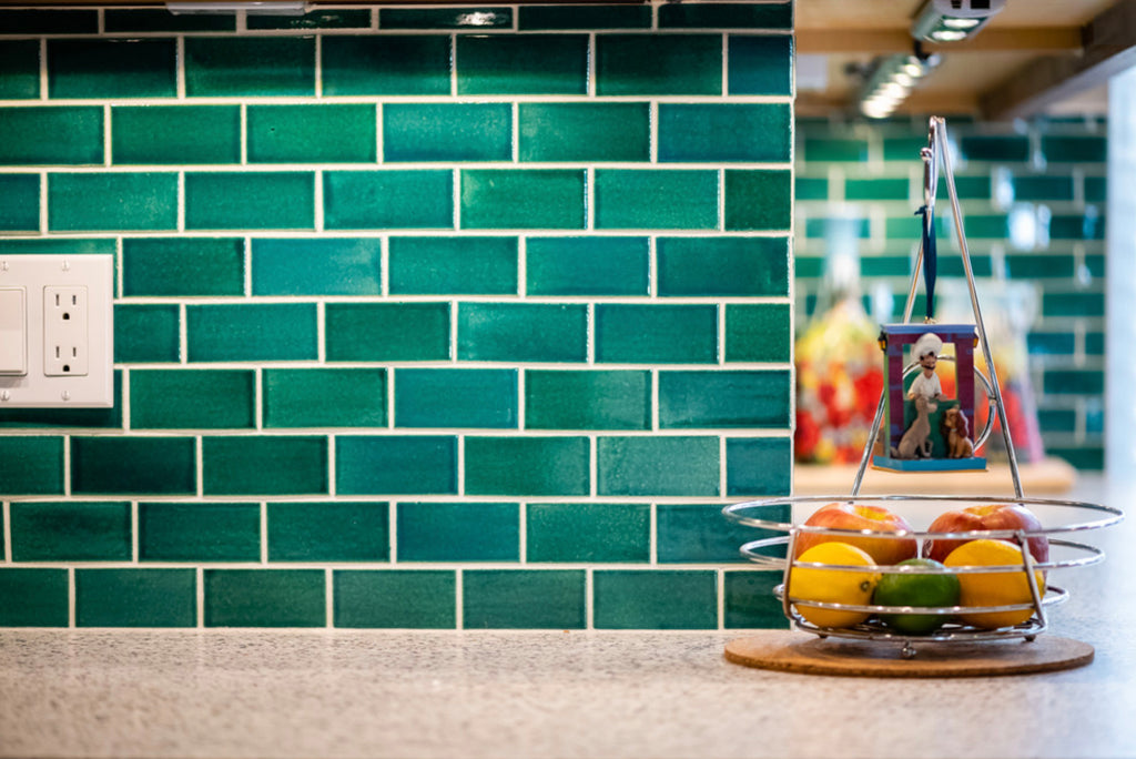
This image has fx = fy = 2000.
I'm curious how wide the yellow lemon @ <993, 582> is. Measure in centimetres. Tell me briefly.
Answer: 7 cm or so.
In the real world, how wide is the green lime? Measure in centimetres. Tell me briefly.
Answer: Around 5 cm, I'd say.
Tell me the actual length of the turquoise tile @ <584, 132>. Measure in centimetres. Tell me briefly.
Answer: It's about 10 cm long.
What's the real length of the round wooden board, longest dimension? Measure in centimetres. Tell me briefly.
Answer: That's around 25 cm.
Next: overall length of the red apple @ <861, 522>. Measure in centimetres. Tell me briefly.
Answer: It measures roughly 8 cm.
